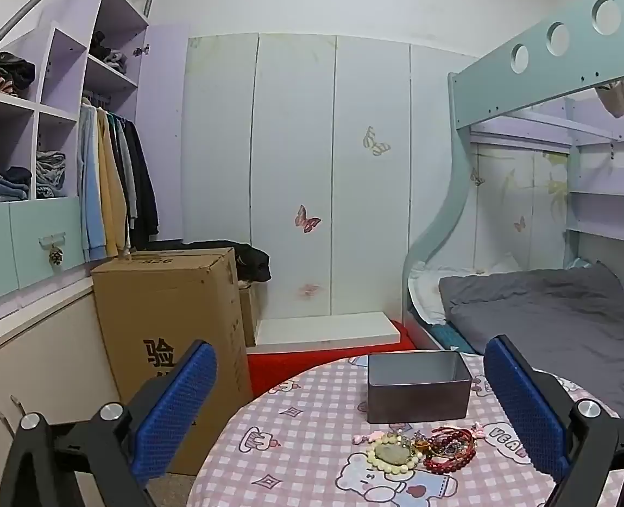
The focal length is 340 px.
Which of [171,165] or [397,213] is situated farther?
[397,213]

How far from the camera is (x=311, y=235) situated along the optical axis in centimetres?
163.0

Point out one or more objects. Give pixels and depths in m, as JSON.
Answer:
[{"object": "bunk bed", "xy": [565, 303], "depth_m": 1.171}, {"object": "open grey tin box", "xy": [418, 388], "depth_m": 0.395}]

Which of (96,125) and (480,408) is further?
(96,125)

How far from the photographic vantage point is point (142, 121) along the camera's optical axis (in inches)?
54.66

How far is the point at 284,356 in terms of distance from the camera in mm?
1345

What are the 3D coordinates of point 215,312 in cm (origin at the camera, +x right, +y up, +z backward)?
(-27.9, -16.9, -92.9)

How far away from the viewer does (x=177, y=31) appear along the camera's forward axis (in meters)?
1.34

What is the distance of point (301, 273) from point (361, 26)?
4.386ft

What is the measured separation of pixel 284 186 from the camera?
158.2 cm

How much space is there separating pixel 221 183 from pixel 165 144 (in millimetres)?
344

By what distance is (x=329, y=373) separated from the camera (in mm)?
561

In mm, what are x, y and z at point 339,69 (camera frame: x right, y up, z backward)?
(115, 916, -1493)

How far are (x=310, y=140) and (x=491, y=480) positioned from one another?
1.52 m

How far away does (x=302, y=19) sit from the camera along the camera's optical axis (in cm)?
144.5

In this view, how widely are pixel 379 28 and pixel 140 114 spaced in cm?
129.8

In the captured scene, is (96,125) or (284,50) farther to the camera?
(284,50)

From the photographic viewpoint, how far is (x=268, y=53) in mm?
1462
